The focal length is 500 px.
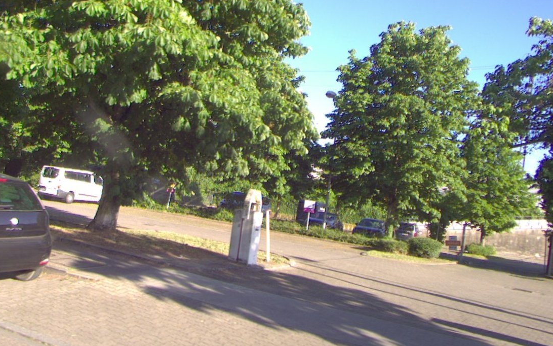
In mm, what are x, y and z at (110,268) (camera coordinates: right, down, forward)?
(-2732, 1504, 7910)

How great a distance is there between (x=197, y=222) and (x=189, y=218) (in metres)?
2.29

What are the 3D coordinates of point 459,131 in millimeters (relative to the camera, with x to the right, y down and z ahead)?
(8881, -1925, 26082)

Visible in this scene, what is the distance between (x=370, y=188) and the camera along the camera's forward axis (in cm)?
2823

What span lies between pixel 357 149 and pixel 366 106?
3.06 meters

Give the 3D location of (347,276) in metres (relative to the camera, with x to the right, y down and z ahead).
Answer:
(1.64, 2.36, 12.01)

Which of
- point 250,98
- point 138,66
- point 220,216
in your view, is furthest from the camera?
point 220,216

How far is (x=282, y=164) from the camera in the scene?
28.0m

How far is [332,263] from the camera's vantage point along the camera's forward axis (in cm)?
1530

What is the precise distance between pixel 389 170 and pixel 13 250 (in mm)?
22002

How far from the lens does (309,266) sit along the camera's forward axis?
13.0m

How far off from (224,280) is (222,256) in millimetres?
2926

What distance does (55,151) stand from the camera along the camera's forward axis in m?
35.2

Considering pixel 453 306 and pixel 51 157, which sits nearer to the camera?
pixel 453 306

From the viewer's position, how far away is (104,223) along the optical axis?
10874 mm

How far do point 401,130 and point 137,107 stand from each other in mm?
17052

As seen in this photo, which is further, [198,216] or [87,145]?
[198,216]

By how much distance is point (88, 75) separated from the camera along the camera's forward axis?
8.87 m

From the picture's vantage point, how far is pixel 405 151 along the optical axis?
2506 cm

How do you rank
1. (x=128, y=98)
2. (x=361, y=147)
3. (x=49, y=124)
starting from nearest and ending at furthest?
1. (x=128, y=98)
2. (x=49, y=124)
3. (x=361, y=147)

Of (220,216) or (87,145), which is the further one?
(220,216)

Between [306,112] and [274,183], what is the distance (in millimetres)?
19024

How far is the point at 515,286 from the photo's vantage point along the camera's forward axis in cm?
1833
